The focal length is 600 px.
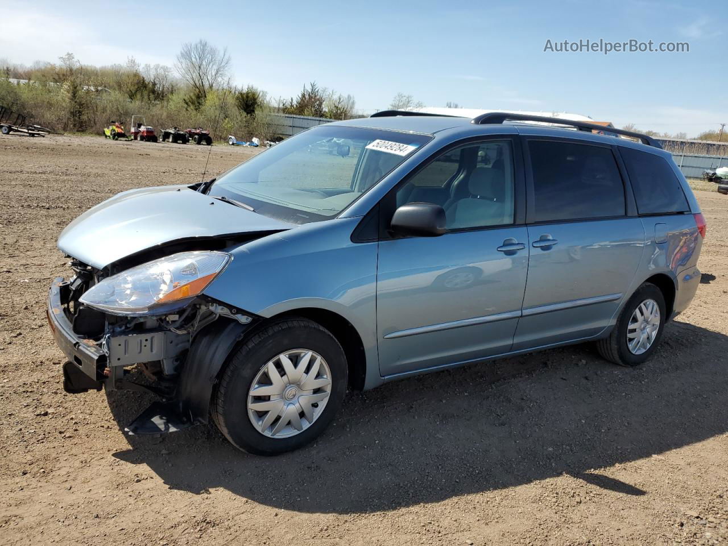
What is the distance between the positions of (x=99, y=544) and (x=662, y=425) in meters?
3.66

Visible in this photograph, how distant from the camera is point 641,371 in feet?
16.9

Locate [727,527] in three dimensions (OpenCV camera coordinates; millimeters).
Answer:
(1898, 1330, 3111)

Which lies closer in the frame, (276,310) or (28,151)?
(276,310)

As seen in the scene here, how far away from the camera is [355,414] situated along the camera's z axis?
394 cm

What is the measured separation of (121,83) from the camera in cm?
5134

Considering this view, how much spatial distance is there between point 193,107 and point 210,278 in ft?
164

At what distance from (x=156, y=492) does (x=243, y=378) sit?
0.69m

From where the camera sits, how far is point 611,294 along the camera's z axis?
468 cm

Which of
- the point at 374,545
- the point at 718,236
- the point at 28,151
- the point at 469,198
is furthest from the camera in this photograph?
the point at 28,151

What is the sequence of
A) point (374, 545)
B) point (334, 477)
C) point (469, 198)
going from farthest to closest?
point (469, 198) → point (334, 477) → point (374, 545)

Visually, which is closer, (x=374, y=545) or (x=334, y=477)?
(x=374, y=545)

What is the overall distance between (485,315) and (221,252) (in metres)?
1.81

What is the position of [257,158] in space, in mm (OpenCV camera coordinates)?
(-840, -903, 4691)

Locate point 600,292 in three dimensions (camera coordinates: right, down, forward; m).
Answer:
(1.82, 0.15, 4.58)

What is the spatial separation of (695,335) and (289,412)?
4.81m

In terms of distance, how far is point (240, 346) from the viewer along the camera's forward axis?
3082 mm

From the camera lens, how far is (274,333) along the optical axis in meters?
3.12

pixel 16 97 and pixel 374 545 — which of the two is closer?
pixel 374 545

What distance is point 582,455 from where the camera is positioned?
3.71 meters

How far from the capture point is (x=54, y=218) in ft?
29.3

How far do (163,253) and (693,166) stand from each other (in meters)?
42.8

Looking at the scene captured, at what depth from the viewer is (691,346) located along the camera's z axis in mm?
5863
